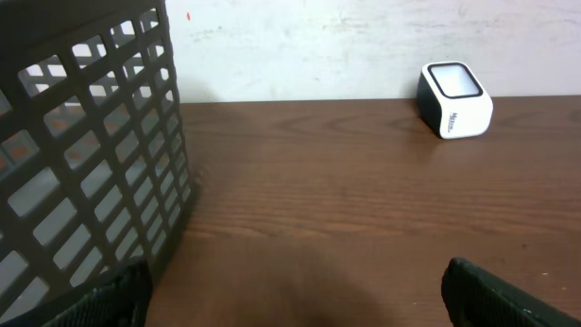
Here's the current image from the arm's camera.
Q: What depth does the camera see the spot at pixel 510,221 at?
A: Looks like 36.5 cm.
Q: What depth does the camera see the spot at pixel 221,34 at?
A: Looks like 56.6 cm.
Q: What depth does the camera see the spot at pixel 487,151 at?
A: Looks like 47.4 cm.
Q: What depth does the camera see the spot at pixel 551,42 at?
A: Looks like 55.3 cm.
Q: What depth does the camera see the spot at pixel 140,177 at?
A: Looks like 24.4 cm.
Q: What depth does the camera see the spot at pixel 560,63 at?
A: Looks like 57.7 cm.
